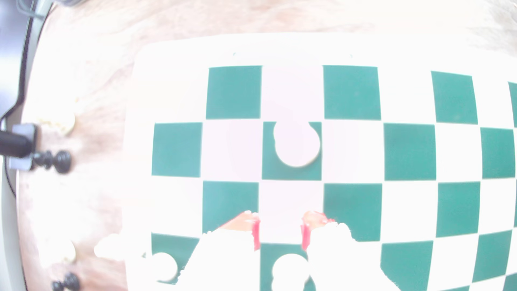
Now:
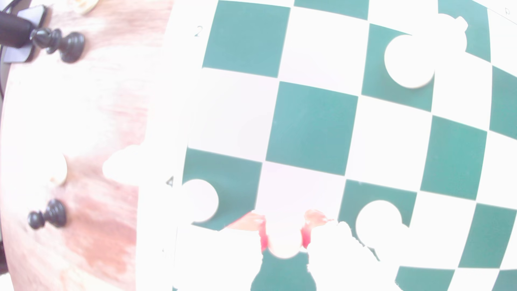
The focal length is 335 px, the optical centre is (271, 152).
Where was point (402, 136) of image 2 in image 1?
[298, 204]
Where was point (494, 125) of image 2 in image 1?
[389, 176]
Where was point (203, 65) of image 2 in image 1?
[151, 174]
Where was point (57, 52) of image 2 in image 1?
[52, 166]
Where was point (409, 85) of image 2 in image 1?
[298, 165]
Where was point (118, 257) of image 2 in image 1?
out of view
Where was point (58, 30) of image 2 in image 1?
[49, 151]
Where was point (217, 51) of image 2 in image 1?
[159, 162]
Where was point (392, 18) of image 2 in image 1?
[280, 111]
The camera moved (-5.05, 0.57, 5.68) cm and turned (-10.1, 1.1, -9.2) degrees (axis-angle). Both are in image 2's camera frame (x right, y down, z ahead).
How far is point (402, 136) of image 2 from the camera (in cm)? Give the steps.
Same point in image 1: (298, 204)
Lens distortion: too large to triangulate
Depth by eye ≈ 14.3 cm
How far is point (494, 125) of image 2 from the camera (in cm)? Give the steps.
Same point in image 1: (389, 176)
Lens distortion: too large to triangulate
Depth by eye ≈ 13.7 cm
